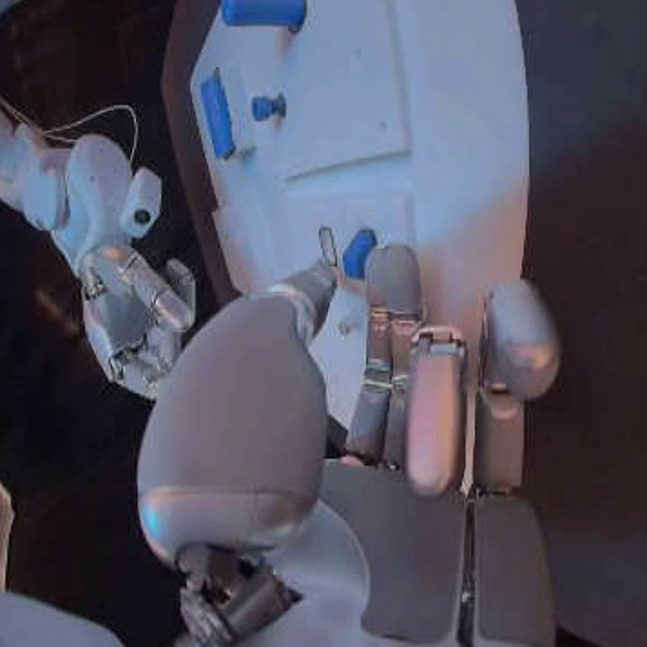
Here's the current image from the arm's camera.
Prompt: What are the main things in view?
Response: Robot hands, white board, blue pieces

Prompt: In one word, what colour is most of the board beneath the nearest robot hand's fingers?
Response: White

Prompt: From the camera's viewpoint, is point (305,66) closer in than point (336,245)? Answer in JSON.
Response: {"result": true}

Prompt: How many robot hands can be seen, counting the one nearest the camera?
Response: There are two robot hands.

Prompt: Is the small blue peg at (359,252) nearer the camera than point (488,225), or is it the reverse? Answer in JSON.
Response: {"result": "point (488,225)"}

